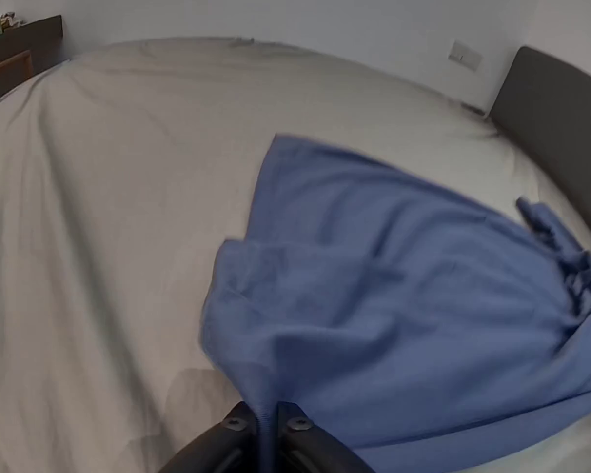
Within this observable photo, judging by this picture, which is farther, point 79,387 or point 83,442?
point 79,387

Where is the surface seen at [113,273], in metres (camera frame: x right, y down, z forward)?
(-0.132, 0.023, 0.172)

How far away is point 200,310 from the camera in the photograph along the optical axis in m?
0.168

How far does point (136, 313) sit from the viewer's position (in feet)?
0.512

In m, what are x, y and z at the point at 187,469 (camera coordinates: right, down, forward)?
(-0.027, 0.059, 0.049)

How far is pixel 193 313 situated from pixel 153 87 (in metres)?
0.509

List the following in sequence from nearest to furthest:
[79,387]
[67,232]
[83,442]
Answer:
1. [83,442]
2. [79,387]
3. [67,232]

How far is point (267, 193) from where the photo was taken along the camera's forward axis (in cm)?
26.6

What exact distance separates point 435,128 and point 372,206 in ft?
1.631

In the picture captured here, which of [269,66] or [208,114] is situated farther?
[269,66]

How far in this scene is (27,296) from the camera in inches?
5.36

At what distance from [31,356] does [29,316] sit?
32 millimetres

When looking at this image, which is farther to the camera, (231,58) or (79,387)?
(231,58)

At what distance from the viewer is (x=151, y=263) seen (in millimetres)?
186

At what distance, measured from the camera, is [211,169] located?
0.928 ft

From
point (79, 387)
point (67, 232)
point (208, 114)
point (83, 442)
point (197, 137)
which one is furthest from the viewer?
point (208, 114)

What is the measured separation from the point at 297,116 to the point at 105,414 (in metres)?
0.458

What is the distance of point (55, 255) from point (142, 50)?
39.53 inches

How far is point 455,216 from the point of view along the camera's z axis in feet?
1.051

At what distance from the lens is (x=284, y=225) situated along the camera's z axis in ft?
0.788

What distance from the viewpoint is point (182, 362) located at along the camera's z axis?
14.2 centimetres

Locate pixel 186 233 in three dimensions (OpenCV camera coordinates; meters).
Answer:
(-0.088, -0.004, 0.214)

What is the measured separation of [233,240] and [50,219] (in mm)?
177
